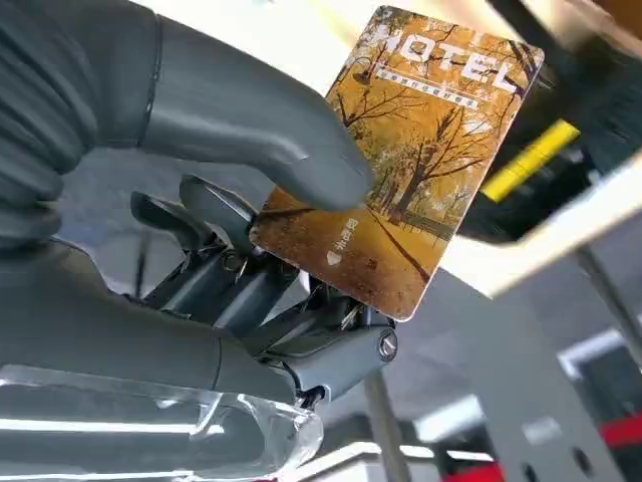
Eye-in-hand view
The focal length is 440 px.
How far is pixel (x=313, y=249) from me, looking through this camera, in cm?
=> Roughly 13.2 cm.
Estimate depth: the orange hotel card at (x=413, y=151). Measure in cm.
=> I'd say 12.8 cm.
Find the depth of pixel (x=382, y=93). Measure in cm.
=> It's 13.5 cm away.
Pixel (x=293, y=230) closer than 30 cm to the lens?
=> Yep.
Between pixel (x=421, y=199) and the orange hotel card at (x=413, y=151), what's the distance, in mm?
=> I'd say 15 mm.
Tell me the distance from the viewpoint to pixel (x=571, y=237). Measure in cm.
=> Maybe 52.6 cm.
